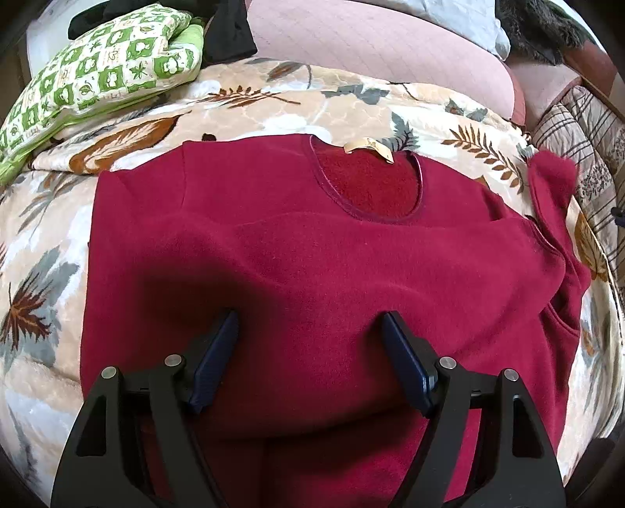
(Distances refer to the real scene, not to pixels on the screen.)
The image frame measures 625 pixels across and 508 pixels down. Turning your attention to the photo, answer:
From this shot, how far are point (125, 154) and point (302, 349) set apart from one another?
9.75 inches

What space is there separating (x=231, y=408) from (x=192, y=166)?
0.164 m

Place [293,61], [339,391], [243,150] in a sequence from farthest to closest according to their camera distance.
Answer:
[293,61] > [243,150] > [339,391]

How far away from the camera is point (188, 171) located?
157 mm

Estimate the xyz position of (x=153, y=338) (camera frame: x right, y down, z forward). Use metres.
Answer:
(-0.077, 0.041, 0.096)

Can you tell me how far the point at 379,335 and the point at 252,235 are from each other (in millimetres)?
82

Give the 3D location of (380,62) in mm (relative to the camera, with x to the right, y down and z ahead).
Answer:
(129, -349, 315)

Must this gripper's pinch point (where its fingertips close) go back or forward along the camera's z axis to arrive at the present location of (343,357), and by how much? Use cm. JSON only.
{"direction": "back", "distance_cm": 3.2}

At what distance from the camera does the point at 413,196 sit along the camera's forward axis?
0.185 metres

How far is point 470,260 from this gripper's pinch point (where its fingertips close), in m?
0.114

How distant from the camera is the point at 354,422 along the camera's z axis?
89mm

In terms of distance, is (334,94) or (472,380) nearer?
(472,380)

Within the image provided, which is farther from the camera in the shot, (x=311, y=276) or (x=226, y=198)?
(x=226, y=198)

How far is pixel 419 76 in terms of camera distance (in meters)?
0.326

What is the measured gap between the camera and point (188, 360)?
72mm

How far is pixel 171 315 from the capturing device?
103 millimetres

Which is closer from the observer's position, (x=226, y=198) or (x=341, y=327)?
(x=341, y=327)

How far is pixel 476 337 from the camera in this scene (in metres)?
0.110

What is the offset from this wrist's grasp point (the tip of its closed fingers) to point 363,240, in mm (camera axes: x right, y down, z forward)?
(32, -44, 5)

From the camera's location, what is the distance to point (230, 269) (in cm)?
11.1

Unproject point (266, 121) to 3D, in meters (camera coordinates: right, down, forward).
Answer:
(-0.046, -0.149, 0.234)

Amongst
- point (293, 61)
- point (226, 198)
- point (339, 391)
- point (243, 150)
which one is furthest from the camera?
point (293, 61)

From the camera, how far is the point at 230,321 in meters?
0.098

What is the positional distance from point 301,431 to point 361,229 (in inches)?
4.46

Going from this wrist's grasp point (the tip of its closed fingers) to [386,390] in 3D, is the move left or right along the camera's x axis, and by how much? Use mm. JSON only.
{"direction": "right", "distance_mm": 35}

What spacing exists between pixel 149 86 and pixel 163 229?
288 millimetres

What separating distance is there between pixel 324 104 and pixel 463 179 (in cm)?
18.3
